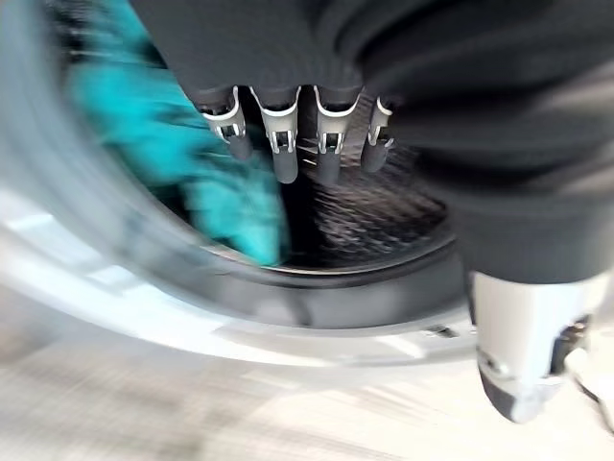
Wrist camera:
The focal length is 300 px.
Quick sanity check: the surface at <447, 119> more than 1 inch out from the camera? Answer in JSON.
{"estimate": true}
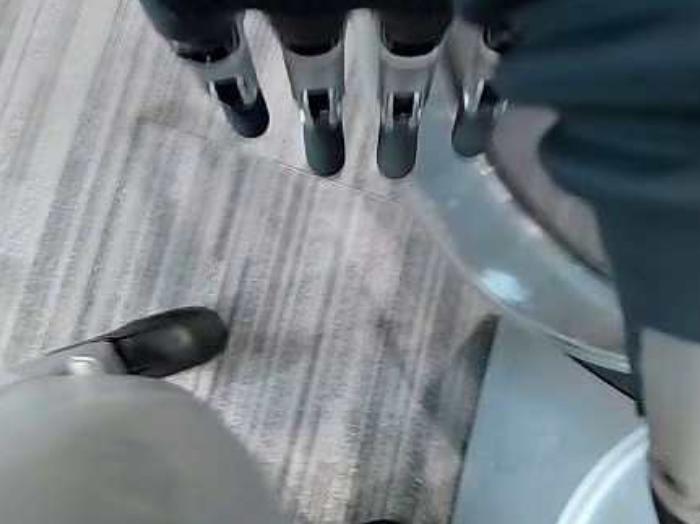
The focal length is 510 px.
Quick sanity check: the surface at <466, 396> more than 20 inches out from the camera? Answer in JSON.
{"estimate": true}
